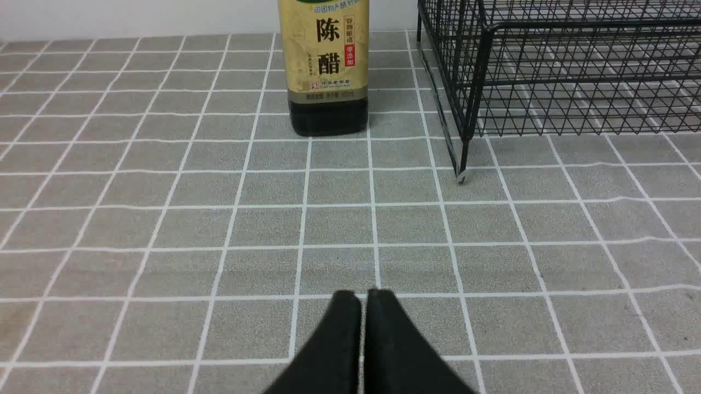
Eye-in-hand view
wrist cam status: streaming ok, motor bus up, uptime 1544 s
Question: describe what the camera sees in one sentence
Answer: A grey surface with a pale grid pattern, with the lower part of a yellow-labelled bottle and a black wire mesh rack at the back, and dark gripper tips at the bottom edge.

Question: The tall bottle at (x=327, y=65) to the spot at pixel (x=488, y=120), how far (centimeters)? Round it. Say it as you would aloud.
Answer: Fifteen centimetres.

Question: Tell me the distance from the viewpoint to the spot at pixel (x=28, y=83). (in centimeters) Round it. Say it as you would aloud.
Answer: Forty-seven centimetres.

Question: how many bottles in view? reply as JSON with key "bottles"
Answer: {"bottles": 1}

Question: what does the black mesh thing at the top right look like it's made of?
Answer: It looks like black-coated metal wire.

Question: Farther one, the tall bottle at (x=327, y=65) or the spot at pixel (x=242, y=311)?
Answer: The tall bottle at (x=327, y=65).

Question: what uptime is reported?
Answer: The reported uptime is 1544 s.

